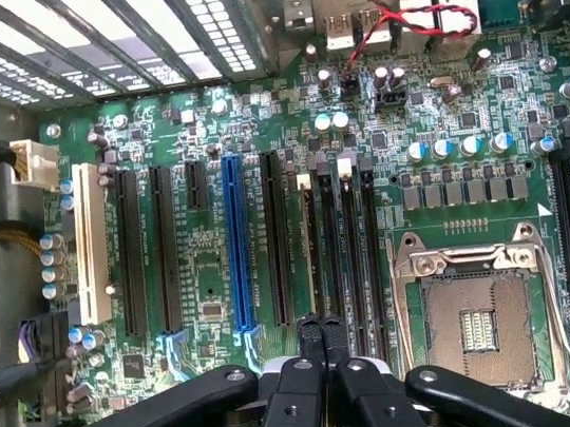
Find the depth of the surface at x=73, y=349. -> Approximately 21.9 centimetres.
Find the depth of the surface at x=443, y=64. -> Approximately 21.3 centimetres.
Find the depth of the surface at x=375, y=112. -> Approximately 21.7 centimetres.
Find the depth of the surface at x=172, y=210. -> Approximately 22.8 centimetres.
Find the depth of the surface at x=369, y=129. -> Approximately 21.7 centimetres.
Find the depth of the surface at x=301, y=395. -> Approximately 9.1 centimetres.
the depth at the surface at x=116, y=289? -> Around 22.1 centimetres.
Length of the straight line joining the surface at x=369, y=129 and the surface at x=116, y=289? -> My estimate is 15.8 centimetres.
